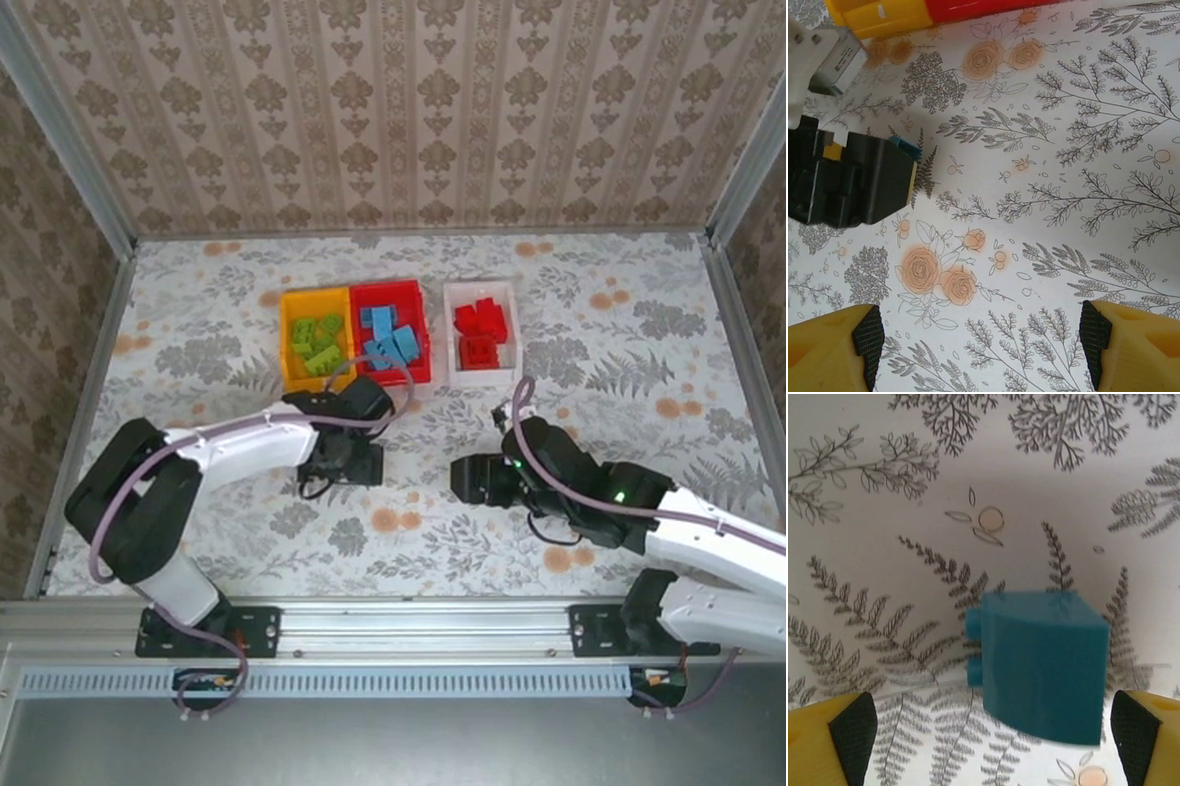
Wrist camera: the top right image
Q1. How far does the camera sit from the point at 968,186 (centimeters)? Tell me briefly.
A1. The point at 968,186 appears at a camera distance of 26.7cm.

Q2. Depth to the point at 1133,367, please. Report lengths in centimeters. Use a full sentence.
A2. In this image, the depth of the point at 1133,367 is roughly 6.5cm.

Q3. I need to know which of the point at 1017,177 and the point at 1079,270 is farther from the camera. Use a full sentence.
A3. Of the point at 1017,177 and the point at 1079,270, the one with the larger depth is the point at 1017,177.

Q4. Give me the range from the camera to the point at 974,167. Report lengths in centimeters. Use a full sentence.
A4. Seen from the camera, the point at 974,167 lies at a depth of 26.9cm.

